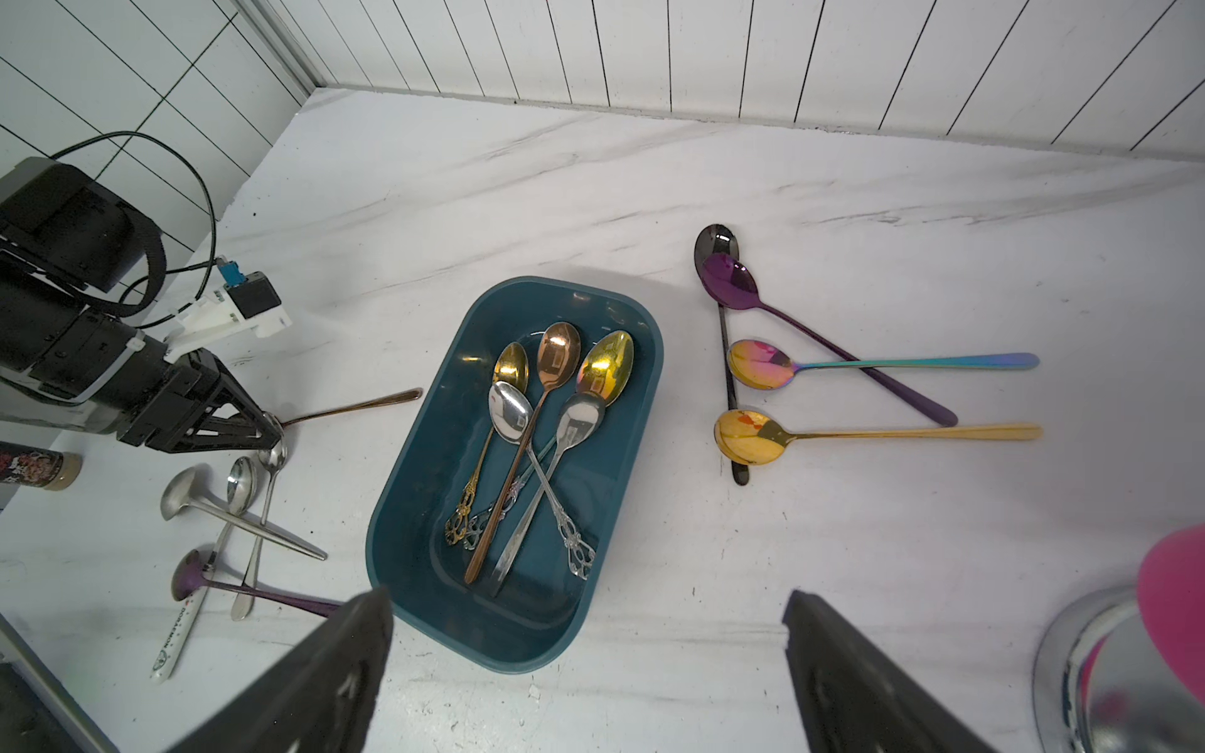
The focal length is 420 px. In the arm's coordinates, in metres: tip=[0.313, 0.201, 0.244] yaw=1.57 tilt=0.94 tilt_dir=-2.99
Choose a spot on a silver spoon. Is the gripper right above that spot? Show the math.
Silver spoon: pixel (273, 459)
Going straight down, the gripper lands at: (652, 605)
Offset right in the image ≈ -0.357 m
Offset up in the image ≈ 0.114 m
Image right, in the arm's axes = (cos(yaw), sin(yaw)) = (cos(1.57), sin(1.57)) = (0.001, 1.000)
Image up, in the arm's axes = (-sin(yaw), cos(yaw)) = (-1.000, 0.001)
Move = offset right × image right + offset up × image up = -0.357 × (0.001, 1.000) + 0.114 × (-1.000, 0.001) = (-0.114, -0.357) m
Goal = tip + move = (0.313, 0.201) + (-0.114, -0.357) = (0.199, -0.156) m
Distance to move = √((-0.114)² + (-0.357)²) = 0.375 m
Lined up (within 0.02 m)? 0.375 ≥ 0.02, so no
